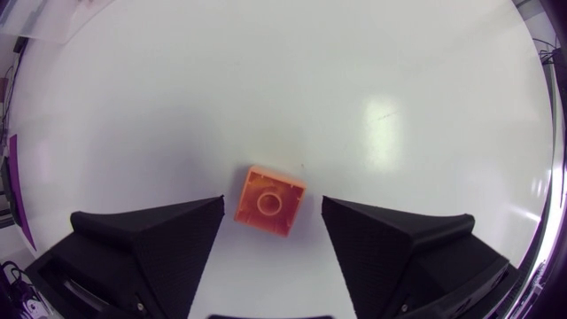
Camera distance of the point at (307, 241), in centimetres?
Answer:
12.4 centimetres.
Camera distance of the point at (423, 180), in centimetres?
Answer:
11.8 centimetres.
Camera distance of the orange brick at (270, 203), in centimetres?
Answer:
10.9 centimetres.
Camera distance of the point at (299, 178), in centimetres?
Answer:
12.4 centimetres.
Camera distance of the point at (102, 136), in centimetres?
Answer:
13.4 centimetres.
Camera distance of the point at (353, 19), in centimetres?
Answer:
11.8 centimetres.
